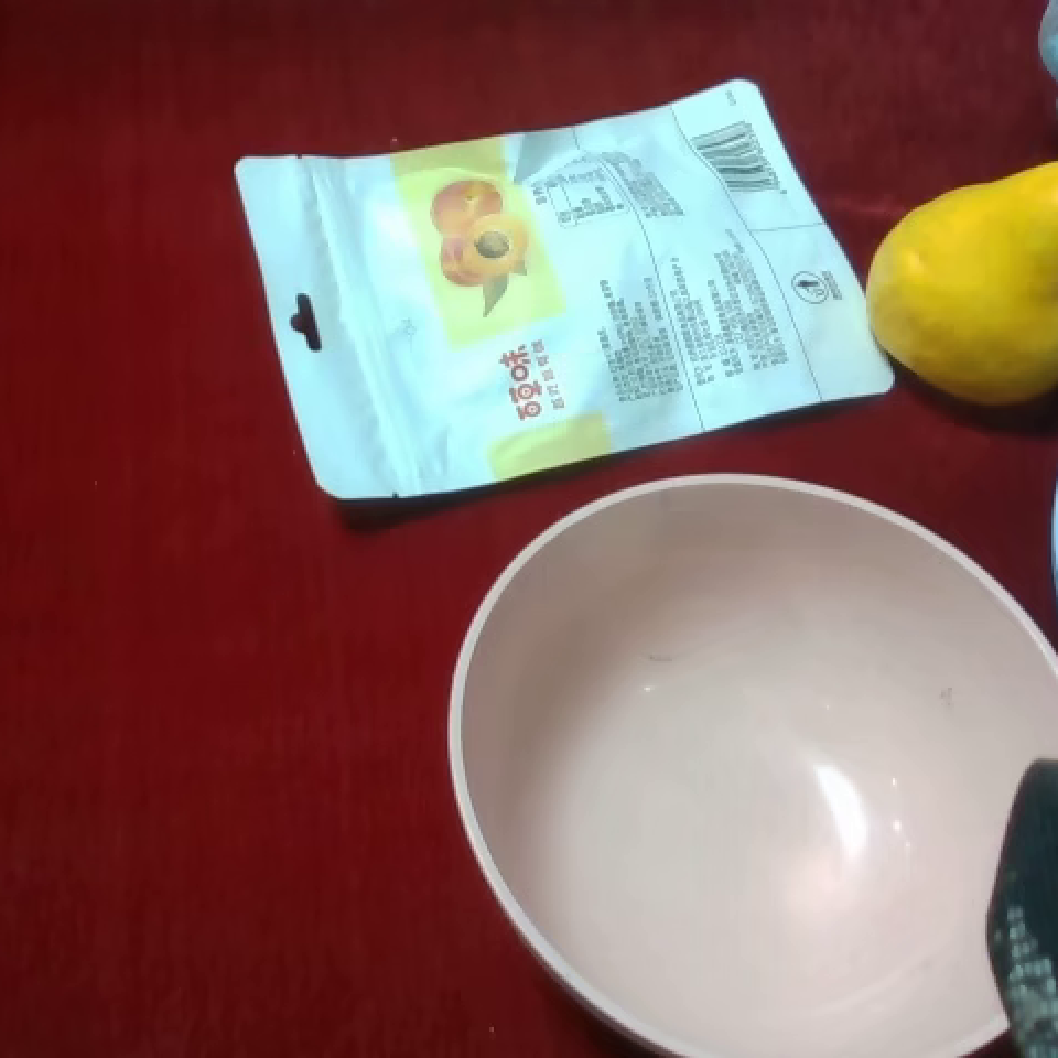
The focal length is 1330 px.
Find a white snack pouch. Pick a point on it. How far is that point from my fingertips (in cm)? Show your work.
Where the fingertips would meet: pixel (439, 862), depth ~ 12.4 cm
White snack pouch: pixel (567, 274), depth ~ 44.7 cm
Ahead = object depth - fingertip depth = 44.7 - 12.4 = 32.3 cm
Right of the fingertips ~ 5.2 cm
Down from the fingertips ~ -11.8 cm
Distance = sqrt(ahead**2 + right**2 + down**2) = sqrt(32.3**2 + 5.2**2 + (-11.8)**2) = 34.8 cm
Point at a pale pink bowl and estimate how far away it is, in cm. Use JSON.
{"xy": [743, 752], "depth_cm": 37.4}
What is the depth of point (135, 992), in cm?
34.7
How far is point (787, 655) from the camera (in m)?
0.37
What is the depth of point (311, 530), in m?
0.42
